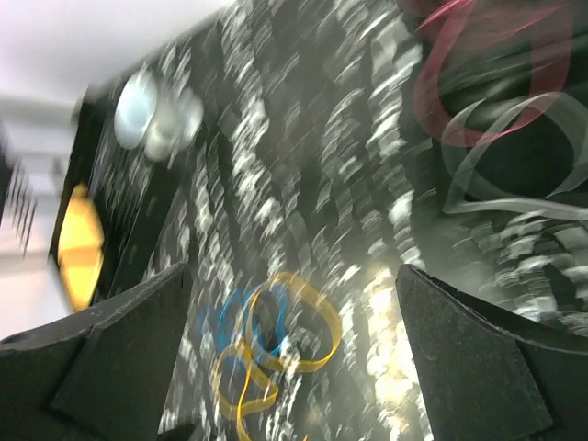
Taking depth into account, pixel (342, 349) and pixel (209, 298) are 24 centimeters apart.
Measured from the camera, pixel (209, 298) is 58 centimeters away.
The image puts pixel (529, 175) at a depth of 33 centimeters.
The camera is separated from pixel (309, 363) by 47 centimeters.
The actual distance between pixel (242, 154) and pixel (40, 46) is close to 40 centimeters.
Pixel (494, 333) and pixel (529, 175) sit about 31 centimeters from each other.
